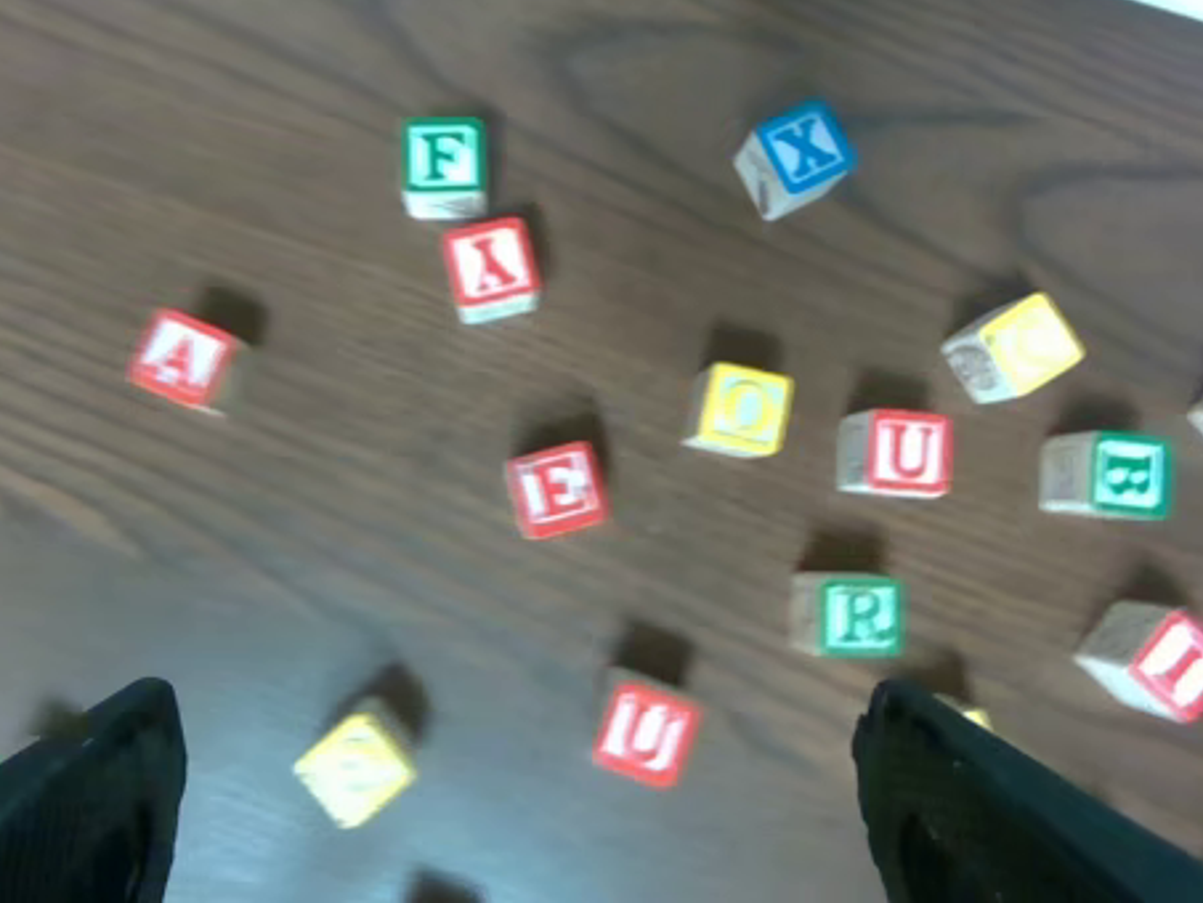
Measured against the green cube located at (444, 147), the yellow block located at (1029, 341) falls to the right in the image.
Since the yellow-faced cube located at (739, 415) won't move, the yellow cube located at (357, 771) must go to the right in the image to meet it.
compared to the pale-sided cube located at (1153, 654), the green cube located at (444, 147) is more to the left in this shot.
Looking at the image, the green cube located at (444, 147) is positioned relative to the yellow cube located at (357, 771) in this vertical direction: up.
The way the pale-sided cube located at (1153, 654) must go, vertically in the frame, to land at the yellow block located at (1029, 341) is up.
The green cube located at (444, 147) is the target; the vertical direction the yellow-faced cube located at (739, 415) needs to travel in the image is up.
